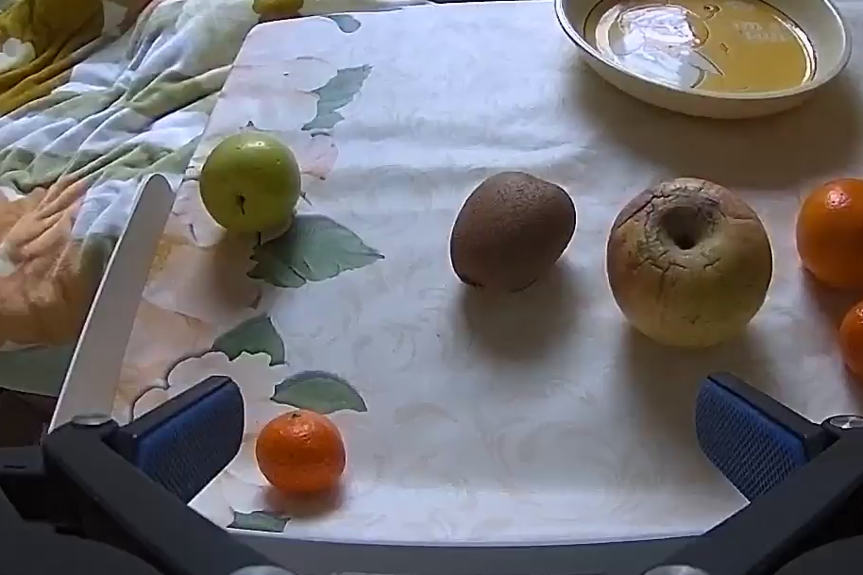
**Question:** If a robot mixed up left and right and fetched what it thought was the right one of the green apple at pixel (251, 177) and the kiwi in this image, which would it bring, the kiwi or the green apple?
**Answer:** the green apple

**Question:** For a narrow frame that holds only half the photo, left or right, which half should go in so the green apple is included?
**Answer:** left

